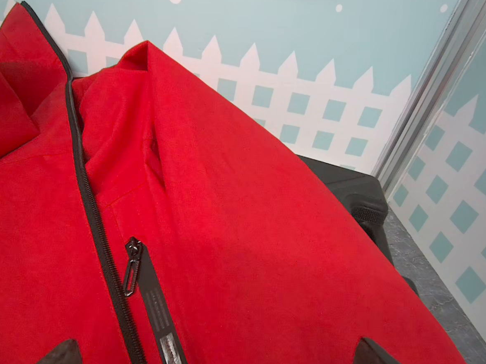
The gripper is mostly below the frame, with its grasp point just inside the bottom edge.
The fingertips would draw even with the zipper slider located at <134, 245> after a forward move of 0.108 m.
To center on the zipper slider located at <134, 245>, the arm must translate left.
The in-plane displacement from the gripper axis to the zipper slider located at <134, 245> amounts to 0.063 m to the left and 0.031 m down.
